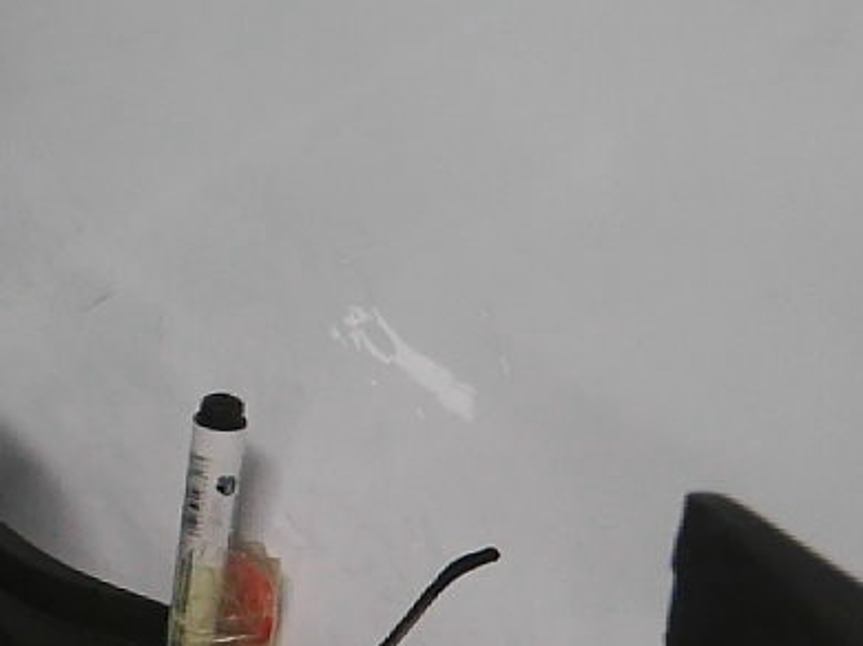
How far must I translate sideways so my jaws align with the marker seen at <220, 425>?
left: 26 mm
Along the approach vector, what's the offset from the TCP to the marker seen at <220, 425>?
approx. 210 mm
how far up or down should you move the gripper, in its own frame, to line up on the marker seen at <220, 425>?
down: 90 mm
